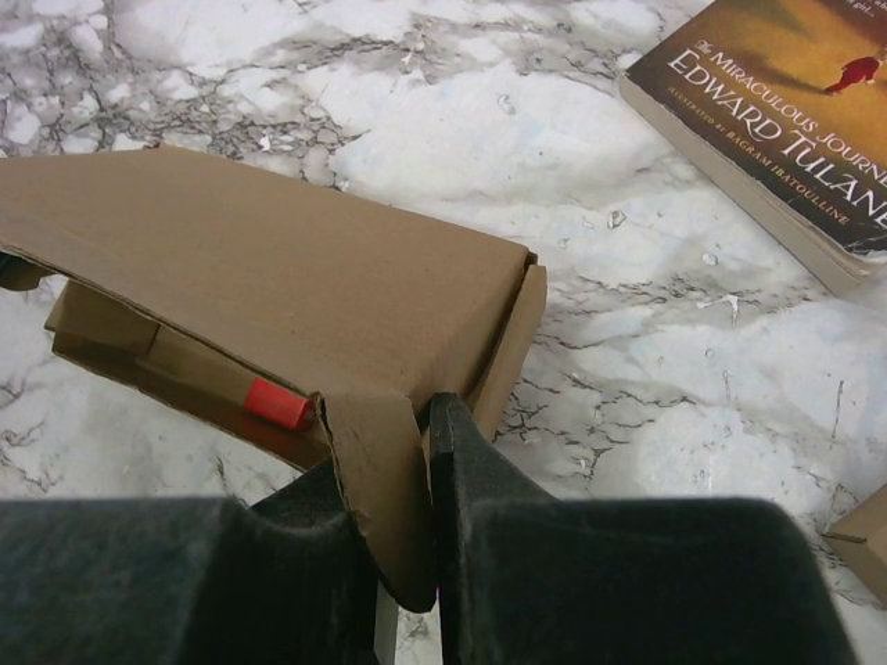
How far in front of the tool tip does the box at (x=223, y=276) sit along the approach axis, ignoring sideways offset?
2.2 cm.
hand lined up w/ the box at (x=223, y=276) to within 2.4 cm?
No.
